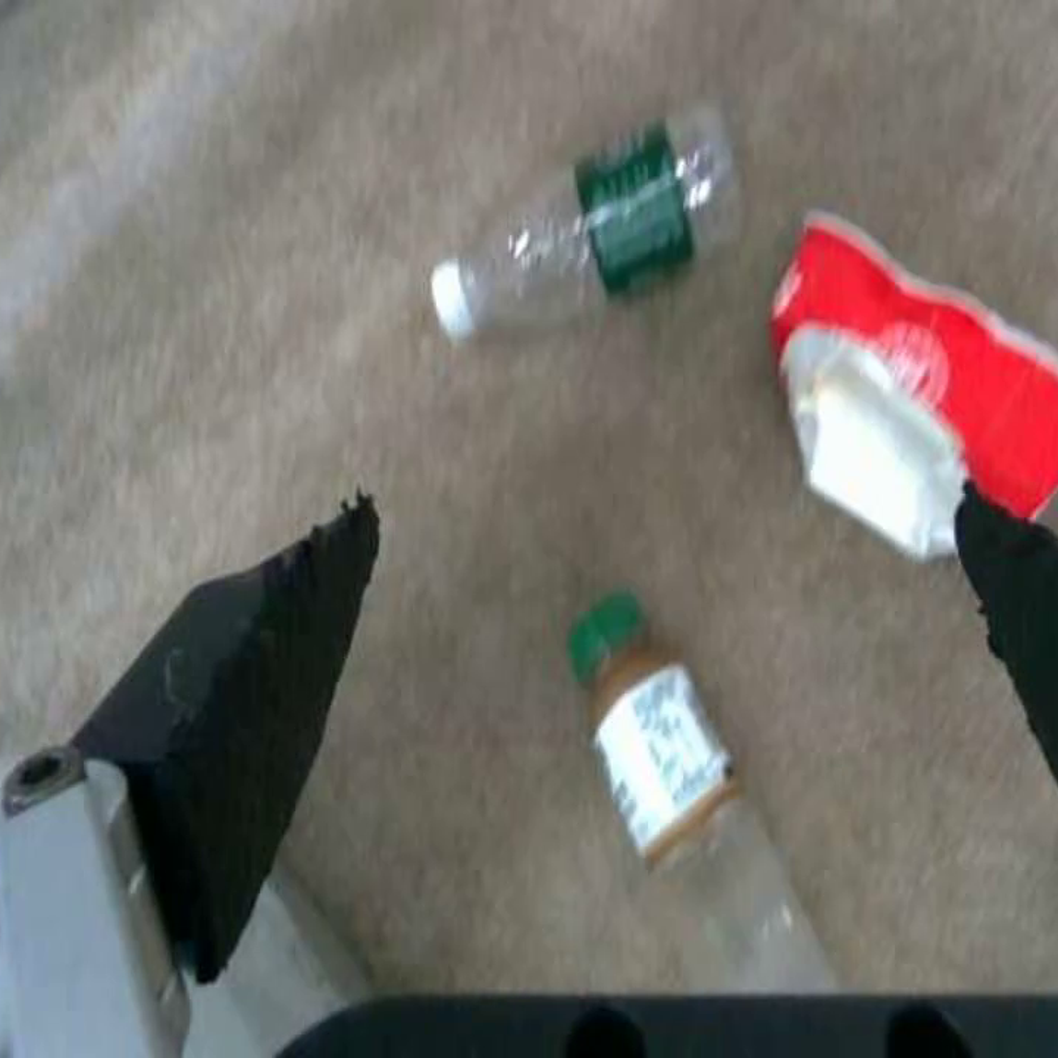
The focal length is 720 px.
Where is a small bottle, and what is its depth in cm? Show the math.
Pixel: (747, 935)
Opposite edges: (631, 834), (736, 785)
Size in the image = sqrt((736 - 631)**2 + (834 - 785)**2) = 116 px
Real size ~ 5.0 cm
Depth = focal length * real size / size in the image = 720 * 5.0 / 116 = 31.0 cm
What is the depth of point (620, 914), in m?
0.355
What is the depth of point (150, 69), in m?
0.578
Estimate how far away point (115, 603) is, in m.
0.465
